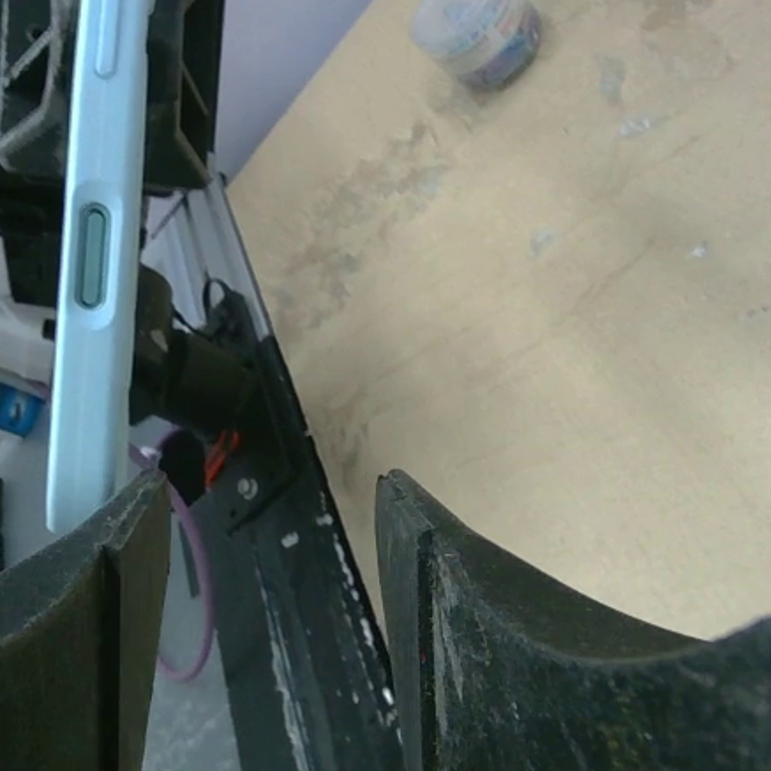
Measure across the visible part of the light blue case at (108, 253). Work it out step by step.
Actual size ~ 1.3 cm
Edges: (64, 250), (138, 255)
Size in pixels = sqrt((138 - 64)**2 + (255 - 250)**2) = 74 px
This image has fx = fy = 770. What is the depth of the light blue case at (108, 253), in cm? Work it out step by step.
Depth = focal length * actual size / size in pixels = 770 * 1.3 / 74 = 13.5 cm
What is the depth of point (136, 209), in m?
0.138
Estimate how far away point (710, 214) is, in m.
0.327
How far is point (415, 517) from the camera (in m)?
0.114
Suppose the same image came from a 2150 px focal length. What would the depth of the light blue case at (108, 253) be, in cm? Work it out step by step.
Depth = focal length * actual size / size in pixels = 2150 * 1.3 / 74 = 37.8 cm
